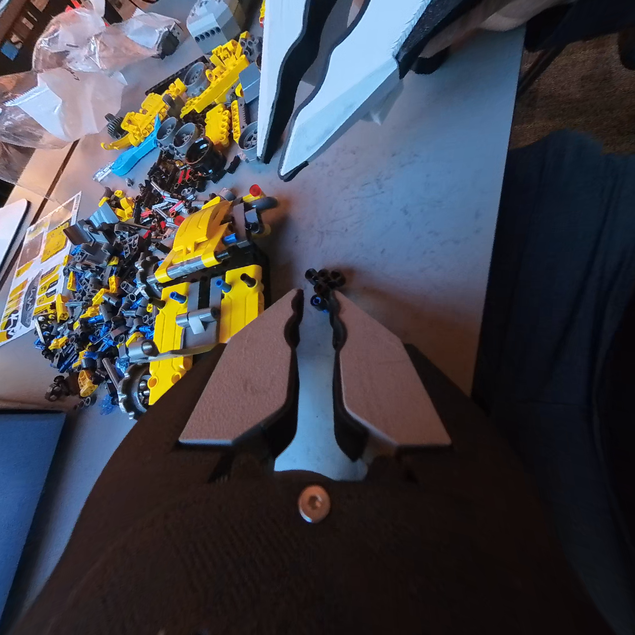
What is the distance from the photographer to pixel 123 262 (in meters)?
0.256

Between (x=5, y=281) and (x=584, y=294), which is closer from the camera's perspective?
(x=584, y=294)

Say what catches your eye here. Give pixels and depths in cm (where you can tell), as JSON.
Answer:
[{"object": "grey table", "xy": [395, 223], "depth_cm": 16.2}, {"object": "grey wheel", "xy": [249, 139], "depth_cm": 22.9}, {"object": "yellow model", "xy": [206, 309], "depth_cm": 14.7}, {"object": "blue pin", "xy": [324, 310]}]

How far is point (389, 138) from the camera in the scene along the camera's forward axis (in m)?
0.182

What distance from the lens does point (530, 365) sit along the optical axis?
19.8 cm

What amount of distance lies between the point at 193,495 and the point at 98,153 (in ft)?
1.670

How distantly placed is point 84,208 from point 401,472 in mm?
462

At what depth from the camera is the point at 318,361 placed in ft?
0.514

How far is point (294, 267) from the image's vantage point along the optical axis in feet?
0.602

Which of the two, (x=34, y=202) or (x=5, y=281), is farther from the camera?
(x=34, y=202)

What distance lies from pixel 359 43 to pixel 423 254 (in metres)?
0.095

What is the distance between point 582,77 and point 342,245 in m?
1.185

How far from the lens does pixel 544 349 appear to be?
19.4 cm

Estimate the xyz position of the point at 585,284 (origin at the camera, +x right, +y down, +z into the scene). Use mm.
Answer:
(190, -23, 189)

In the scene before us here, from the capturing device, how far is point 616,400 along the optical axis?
0.520ft

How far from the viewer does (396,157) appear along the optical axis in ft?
0.576

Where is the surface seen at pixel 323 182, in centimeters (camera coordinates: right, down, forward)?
(0.4, -9.9, 19.5)

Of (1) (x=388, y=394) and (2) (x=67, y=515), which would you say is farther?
(2) (x=67, y=515)
